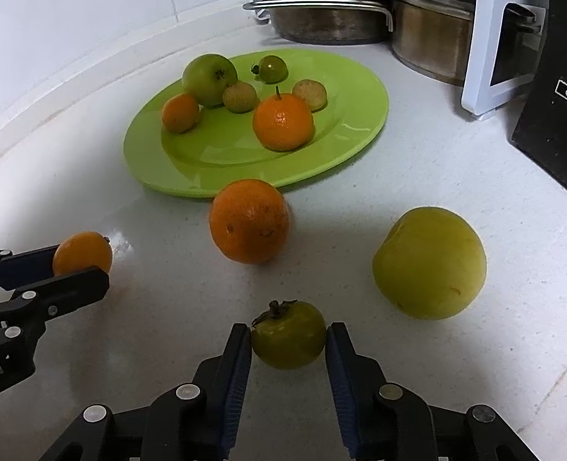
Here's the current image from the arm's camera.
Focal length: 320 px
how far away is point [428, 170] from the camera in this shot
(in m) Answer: 0.198 metres.
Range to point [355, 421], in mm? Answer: 68 millimetres.
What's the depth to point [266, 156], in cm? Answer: 21.7 centimetres.
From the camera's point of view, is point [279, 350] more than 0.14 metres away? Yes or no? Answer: No.
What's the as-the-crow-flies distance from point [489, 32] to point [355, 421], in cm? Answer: 23.9 centimetres.
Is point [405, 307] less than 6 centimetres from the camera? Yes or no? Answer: No.
